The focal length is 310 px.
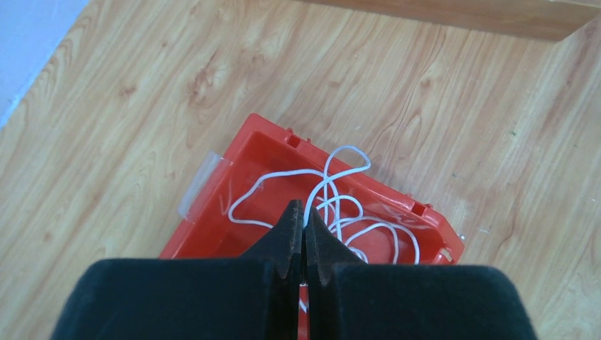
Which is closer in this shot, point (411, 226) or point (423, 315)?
point (423, 315)

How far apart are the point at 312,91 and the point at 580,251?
0.27 metres

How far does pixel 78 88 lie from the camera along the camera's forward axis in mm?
291

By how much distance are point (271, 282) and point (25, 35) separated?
36.3 centimetres

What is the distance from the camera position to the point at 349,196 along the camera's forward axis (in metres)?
0.21

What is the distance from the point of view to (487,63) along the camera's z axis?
28.0 centimetres

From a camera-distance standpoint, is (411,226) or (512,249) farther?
(512,249)

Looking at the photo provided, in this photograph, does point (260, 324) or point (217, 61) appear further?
point (217, 61)

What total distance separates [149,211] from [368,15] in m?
0.27

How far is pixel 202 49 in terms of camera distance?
0.29 metres

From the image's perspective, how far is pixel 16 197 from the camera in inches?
10.92

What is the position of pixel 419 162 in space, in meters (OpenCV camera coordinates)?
(0.100, -0.009, 0.270)

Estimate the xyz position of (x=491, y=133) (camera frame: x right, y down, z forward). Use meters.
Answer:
(0.166, -0.035, 0.271)

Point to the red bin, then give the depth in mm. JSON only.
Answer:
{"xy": [264, 144], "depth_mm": 207}

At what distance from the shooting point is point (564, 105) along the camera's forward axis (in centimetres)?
27.2

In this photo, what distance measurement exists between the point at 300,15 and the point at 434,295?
30.9 centimetres

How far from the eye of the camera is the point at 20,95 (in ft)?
0.95

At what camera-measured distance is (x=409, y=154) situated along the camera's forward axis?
27.1 centimetres

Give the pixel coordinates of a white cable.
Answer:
(345,159)
